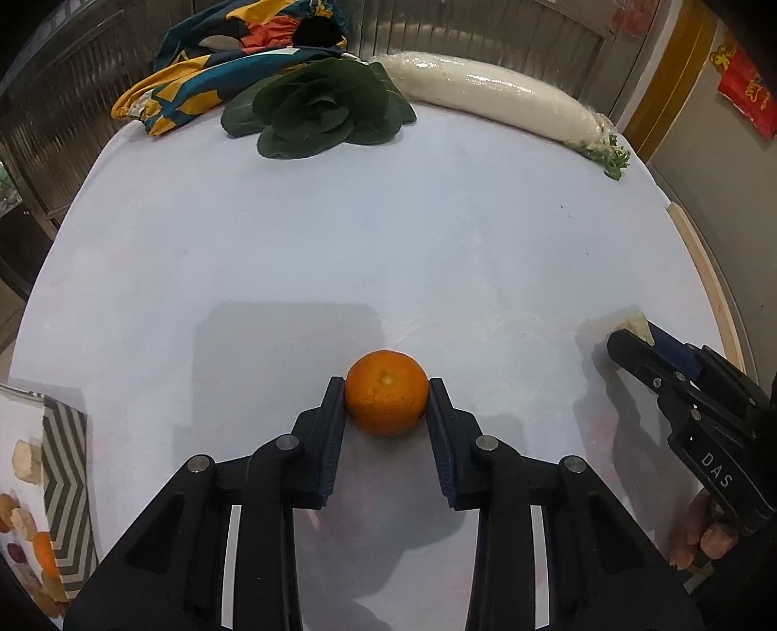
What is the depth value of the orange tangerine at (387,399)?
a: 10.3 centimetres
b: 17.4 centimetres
a
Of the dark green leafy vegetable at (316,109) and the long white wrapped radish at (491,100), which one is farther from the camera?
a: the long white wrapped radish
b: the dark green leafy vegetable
a
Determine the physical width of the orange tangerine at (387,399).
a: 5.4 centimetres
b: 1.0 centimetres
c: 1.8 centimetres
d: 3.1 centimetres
d
